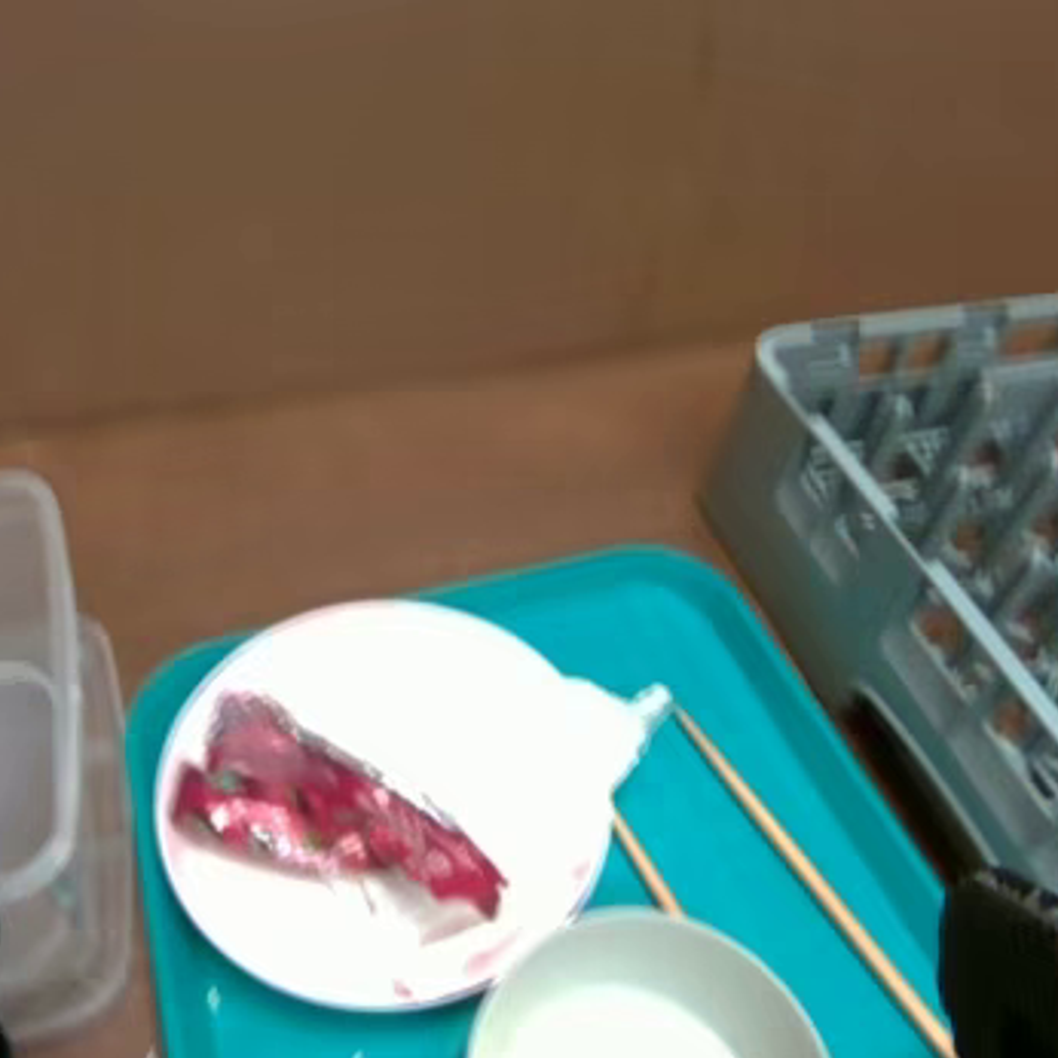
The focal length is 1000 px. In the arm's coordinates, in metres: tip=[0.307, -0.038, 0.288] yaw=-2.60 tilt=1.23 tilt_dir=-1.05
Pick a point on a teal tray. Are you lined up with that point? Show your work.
Teal tray: pixel (634, 613)
Where the gripper would land if it went straight down: below the picture
Offset right in the picture: about 0.103 m
Offset up in the picture: about 0.291 m
Picture right, in the arm's axes = (cos(yaw), sin(yaw)) = (cos(-2.60), sin(-2.60)) = (-0.857, -0.516)
Picture up, in the arm's axes = (-sin(yaw), cos(yaw)) = (0.516, -0.857)
Move = offset right * picture right + offset up * picture up = 0.103 * (-0.857, -0.516) + 0.291 * (0.516, -0.857) = (0.062, -0.303) m
New position = tip + move = (0.307, -0.038) + (0.062, -0.303) = (0.369, -0.341) m
Length of the move = sqrt(0.062^2 + (-0.303)^2) = 0.309 m
Lined up (within 0.02 m)? 0.309 >= 0.02, so no
